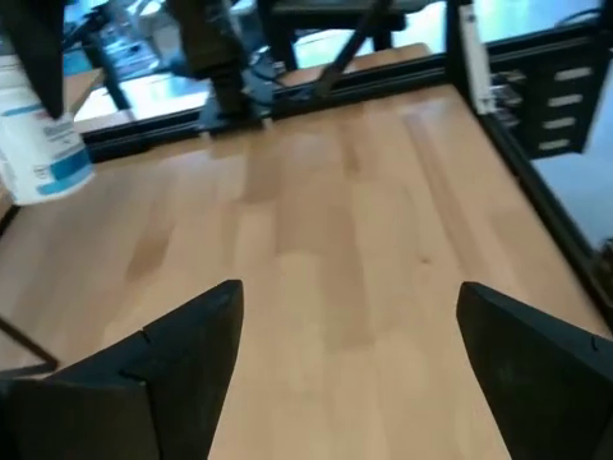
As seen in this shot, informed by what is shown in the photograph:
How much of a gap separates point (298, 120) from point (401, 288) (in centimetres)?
37.6

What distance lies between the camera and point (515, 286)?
37.5 centimetres

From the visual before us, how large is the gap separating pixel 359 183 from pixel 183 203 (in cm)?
24.8

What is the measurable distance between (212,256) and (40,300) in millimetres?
220

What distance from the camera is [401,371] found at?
1.124 feet

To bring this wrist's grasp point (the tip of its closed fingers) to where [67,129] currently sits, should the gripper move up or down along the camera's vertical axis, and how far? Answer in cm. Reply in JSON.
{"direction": "up", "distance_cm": 8.3}

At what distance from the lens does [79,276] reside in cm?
51.8

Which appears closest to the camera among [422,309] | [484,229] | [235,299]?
[235,299]

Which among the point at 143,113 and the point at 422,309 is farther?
the point at 143,113

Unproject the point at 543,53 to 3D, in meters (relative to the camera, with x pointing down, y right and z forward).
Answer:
(-0.272, 0.365, 0.627)

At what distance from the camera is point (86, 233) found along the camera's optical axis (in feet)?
1.91

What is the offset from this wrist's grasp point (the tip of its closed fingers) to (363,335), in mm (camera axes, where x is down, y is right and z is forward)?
(76, 40, 265)

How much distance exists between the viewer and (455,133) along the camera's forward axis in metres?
0.56

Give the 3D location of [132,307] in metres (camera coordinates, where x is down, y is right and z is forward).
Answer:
(0.086, -0.195, 0.463)

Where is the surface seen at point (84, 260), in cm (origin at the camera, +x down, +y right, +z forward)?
(3.9, -28.9, 54.1)

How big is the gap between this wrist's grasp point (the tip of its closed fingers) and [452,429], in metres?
0.25

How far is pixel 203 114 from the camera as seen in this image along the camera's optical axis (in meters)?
0.71

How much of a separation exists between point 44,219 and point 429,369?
0.59m

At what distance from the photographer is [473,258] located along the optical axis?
409mm

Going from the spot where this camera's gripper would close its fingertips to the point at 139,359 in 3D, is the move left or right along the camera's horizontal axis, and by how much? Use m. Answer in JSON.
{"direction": "left", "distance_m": 0.039}

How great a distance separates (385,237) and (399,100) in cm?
29.9

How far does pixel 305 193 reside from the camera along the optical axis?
0.54 m

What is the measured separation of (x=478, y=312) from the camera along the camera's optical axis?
94 mm

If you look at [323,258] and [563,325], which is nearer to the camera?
[563,325]

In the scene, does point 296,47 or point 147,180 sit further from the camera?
point 296,47

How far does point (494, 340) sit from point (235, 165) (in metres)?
0.57

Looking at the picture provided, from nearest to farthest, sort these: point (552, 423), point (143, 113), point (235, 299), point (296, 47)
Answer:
point (552, 423) → point (235, 299) → point (143, 113) → point (296, 47)
